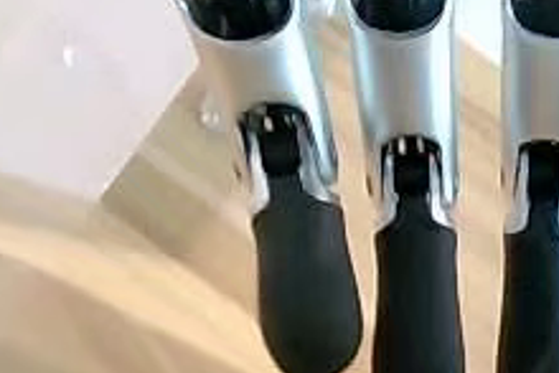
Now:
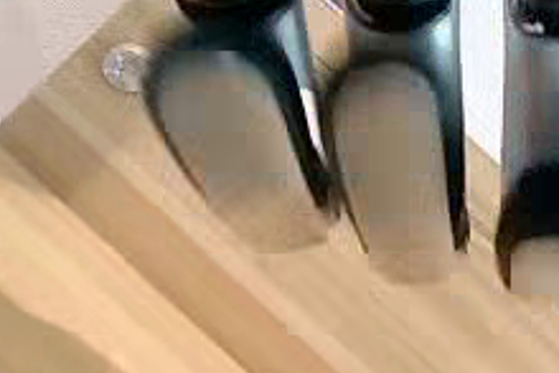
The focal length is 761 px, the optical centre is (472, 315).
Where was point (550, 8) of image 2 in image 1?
on the gripper
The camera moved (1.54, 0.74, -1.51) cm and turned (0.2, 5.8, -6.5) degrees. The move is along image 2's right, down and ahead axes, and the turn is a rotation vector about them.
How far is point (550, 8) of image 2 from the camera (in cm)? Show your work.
Match in image 1: it moves with the camera, so can't triangulate
Estimated depth ~ 8.7 cm
